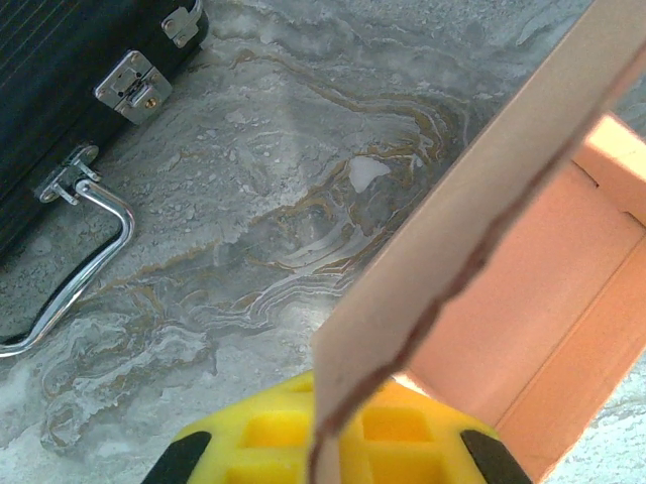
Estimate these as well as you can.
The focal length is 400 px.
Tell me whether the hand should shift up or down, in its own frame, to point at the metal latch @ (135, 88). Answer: up
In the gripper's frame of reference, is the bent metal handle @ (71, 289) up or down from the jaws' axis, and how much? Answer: 3.7 cm down
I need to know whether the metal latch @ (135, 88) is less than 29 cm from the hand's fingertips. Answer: yep
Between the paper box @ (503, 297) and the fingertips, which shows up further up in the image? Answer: the paper box @ (503, 297)
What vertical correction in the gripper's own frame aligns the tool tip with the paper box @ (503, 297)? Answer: 4.1 cm down
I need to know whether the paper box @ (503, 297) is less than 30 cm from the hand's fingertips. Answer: yep
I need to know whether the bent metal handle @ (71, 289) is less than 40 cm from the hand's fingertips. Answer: yep
